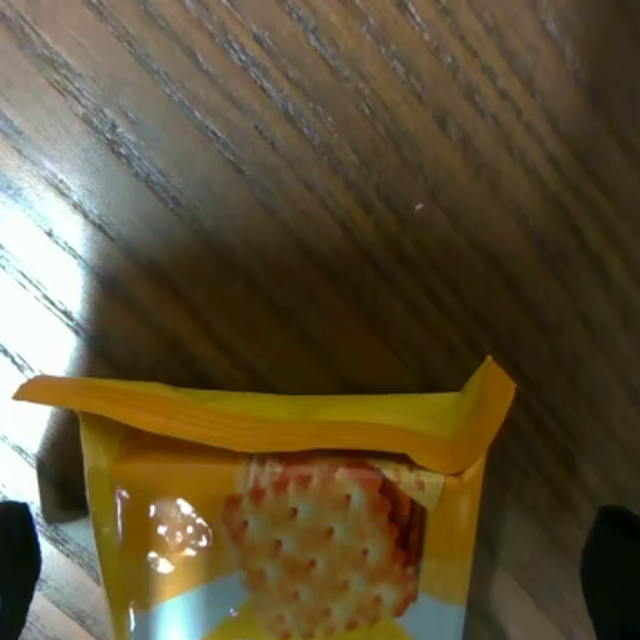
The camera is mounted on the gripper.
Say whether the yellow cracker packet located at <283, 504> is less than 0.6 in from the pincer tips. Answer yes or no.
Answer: no
